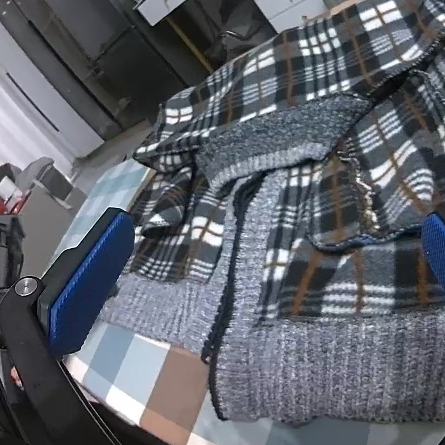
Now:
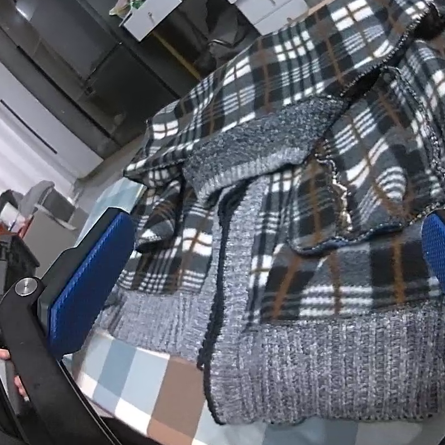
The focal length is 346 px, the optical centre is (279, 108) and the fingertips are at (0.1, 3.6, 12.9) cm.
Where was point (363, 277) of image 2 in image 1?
[386, 277]
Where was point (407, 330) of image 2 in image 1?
[428, 332]
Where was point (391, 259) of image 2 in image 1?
[416, 260]
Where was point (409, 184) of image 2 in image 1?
[436, 188]
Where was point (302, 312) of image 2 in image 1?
[324, 309]
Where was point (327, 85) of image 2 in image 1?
[354, 84]
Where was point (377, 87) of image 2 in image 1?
[404, 90]
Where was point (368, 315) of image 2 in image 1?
[390, 315]
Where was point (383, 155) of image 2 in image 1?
[411, 157]
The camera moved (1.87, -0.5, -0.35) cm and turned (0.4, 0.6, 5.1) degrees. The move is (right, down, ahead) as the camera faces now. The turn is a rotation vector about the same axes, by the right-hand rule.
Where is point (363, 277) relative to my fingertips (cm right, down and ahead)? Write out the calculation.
Same point in image 1: (386, 277)
Lens distortion: too large to triangulate
Depth by eye: about 16.6 cm
Right of the camera: about 4.5 cm
Down from the camera: about 9.1 cm
From the fingertips = (right, down, depth) - fingertips = (4.5, 9.1, 16.6) - (0.1, 3.6, 12.9) = (4.4, 5.5, 3.7) cm
Between the fingers? no
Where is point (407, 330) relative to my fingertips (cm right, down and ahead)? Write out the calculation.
Same point in image 1: (428, 332)
Lens distortion: too large to triangulate
Depth by eye: about 13.7 cm
Right of the camera: about 6.4 cm
Down from the camera: about 11.1 cm
From the fingertips = (right, down, depth) - fingertips = (6.4, 11.1, 13.7) - (0.1, 3.6, 12.9) = (6.3, 7.5, 0.8) cm
Between the fingers? no
